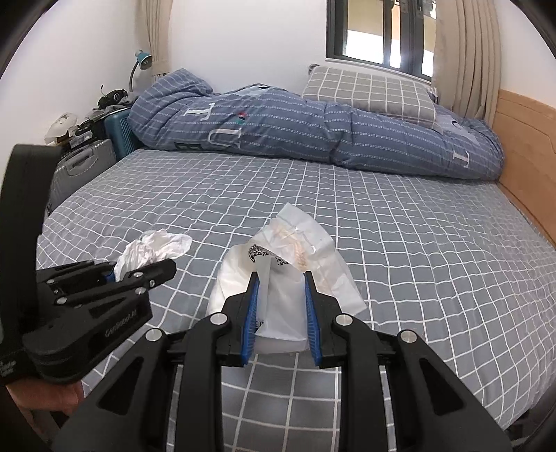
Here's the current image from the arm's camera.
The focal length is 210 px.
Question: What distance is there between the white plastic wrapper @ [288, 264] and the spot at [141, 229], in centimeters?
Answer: 42cm

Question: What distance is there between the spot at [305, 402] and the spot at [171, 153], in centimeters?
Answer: 101cm

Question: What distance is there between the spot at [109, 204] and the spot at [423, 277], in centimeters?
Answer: 81cm

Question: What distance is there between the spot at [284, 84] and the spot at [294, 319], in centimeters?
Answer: 121cm

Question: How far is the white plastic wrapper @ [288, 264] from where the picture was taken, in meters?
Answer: 0.13m

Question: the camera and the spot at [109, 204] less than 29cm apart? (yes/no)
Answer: No

